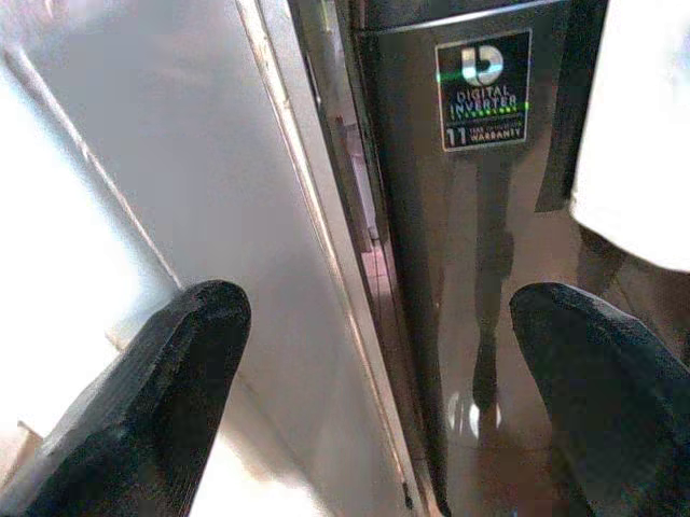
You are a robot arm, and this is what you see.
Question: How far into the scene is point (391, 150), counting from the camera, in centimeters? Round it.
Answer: ~25 centimeters

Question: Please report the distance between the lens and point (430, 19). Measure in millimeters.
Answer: ~201 millimeters

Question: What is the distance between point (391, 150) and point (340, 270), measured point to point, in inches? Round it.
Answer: ~3 inches

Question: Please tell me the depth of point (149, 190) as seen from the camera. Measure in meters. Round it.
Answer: ~0.10 meters

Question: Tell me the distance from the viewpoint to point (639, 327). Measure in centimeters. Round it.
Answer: ~7 centimeters

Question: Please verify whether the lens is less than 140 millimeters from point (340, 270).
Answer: No

